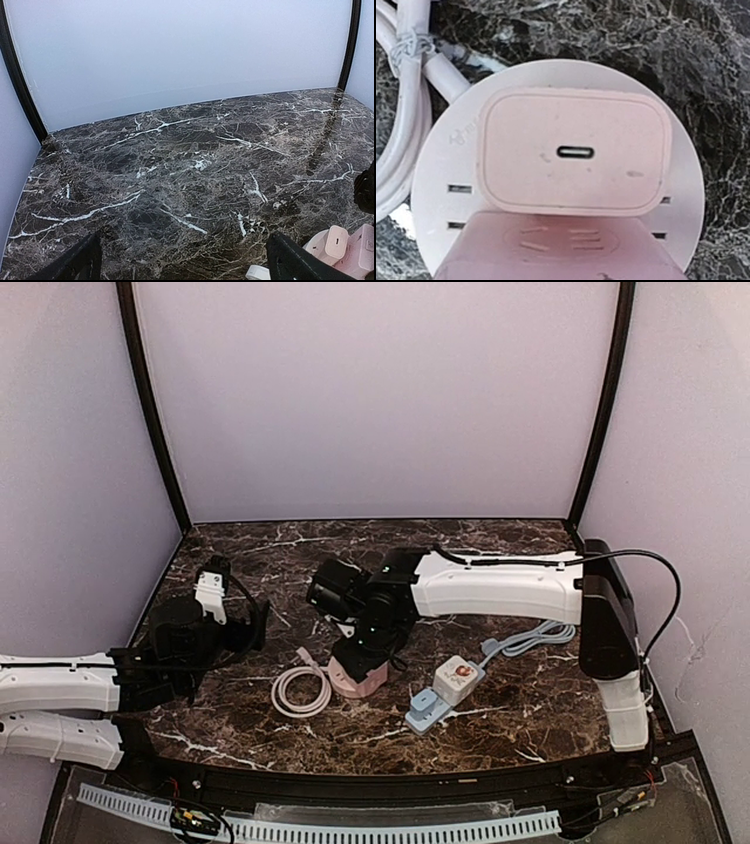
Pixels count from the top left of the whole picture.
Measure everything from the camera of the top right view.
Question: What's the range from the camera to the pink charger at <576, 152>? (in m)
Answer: 0.09 m

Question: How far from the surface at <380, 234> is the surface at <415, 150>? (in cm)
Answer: 5 cm

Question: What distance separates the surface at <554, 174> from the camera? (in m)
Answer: 0.09 m

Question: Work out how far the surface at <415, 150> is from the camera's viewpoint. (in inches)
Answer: 6 in

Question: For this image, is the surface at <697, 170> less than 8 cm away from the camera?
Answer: No

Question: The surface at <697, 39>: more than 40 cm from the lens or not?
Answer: No

